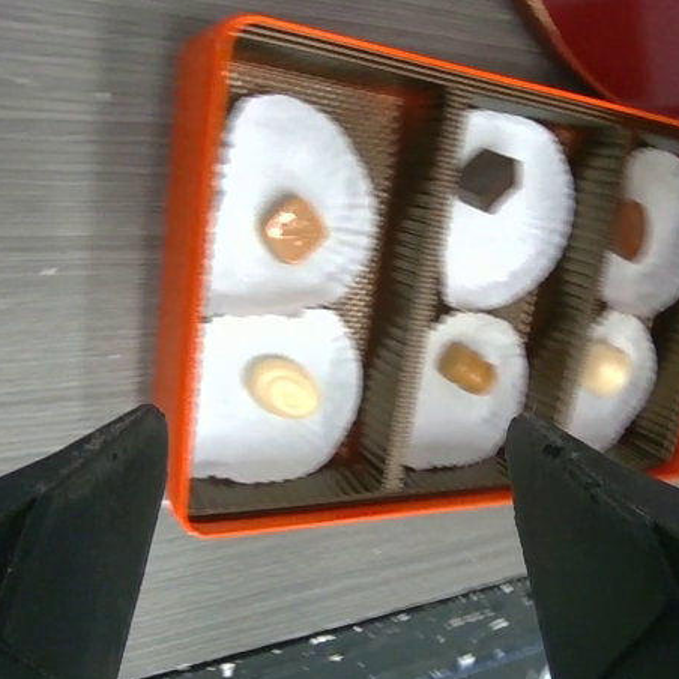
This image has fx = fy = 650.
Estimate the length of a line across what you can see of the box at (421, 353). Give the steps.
Actual size ≈ 20.2 cm
Edge pixels: (380, 518), (491, 72)
Apparent size = sqrt((491 - 380)^2 + (518 - 72)^2) = 460 px
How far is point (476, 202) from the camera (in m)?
0.32
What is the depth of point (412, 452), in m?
0.34
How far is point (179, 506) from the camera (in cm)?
25.3
